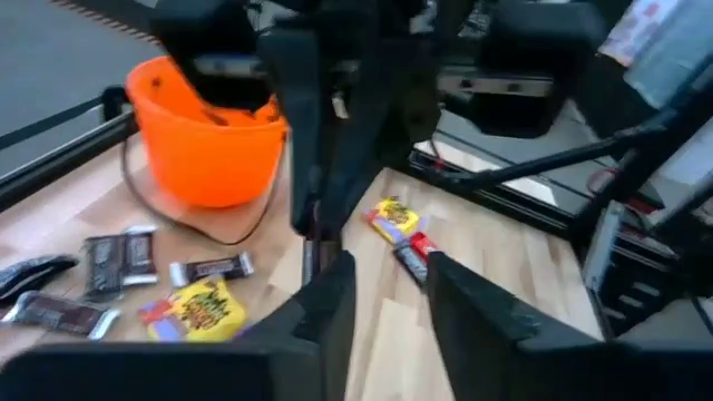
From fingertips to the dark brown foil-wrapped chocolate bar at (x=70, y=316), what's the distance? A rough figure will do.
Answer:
33 cm
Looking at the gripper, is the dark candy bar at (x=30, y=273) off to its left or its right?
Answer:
left
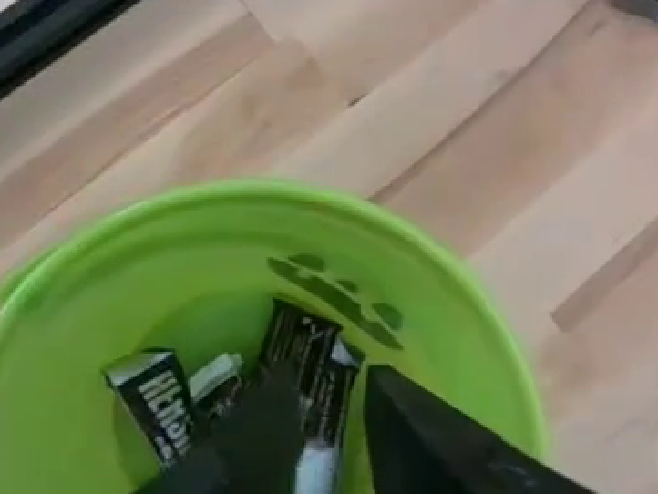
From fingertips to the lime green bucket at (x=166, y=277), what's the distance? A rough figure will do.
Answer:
10 cm
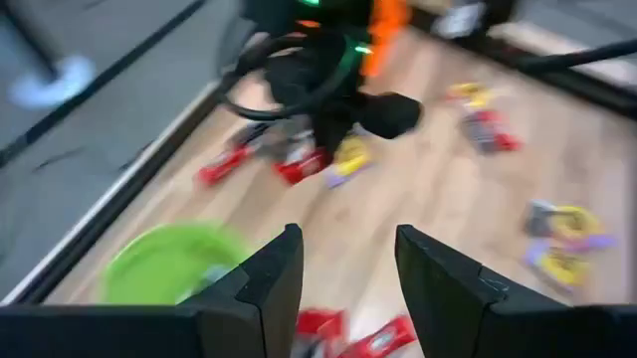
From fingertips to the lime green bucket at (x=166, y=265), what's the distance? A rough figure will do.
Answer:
34 cm
